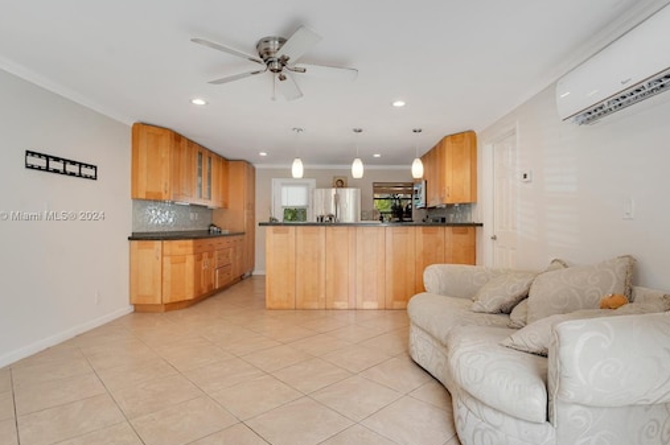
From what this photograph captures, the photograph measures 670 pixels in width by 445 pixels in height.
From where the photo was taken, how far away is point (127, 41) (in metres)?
2.32

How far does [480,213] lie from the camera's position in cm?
411

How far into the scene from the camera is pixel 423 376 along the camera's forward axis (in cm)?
233

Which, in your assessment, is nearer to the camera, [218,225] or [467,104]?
[467,104]

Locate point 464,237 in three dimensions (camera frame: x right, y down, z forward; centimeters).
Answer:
(169, 19, 415)

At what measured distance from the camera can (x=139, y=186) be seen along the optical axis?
4254mm

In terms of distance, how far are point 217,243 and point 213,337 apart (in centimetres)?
217

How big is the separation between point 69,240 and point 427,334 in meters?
3.40

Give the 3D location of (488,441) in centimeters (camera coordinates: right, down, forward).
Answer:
(66, 94, 138)

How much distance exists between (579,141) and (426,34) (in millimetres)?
1362

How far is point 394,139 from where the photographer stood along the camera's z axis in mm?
4845

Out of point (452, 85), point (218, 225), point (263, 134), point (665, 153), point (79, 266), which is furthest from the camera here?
point (218, 225)

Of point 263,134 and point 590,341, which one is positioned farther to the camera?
point 263,134

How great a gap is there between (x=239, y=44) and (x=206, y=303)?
3575 millimetres

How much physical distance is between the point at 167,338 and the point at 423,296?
2.44 meters

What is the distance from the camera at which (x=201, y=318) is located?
3.96m

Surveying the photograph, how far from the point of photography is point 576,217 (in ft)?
7.62

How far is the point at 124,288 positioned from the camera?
416cm

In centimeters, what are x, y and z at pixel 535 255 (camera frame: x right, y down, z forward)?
(182, 30, 287)

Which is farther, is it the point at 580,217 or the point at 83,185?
the point at 83,185

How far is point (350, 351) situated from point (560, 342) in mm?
1922

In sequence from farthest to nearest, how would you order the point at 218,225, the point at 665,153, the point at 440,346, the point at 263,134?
1. the point at 218,225
2. the point at 263,134
3. the point at 440,346
4. the point at 665,153

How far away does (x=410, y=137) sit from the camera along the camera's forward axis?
4.72m
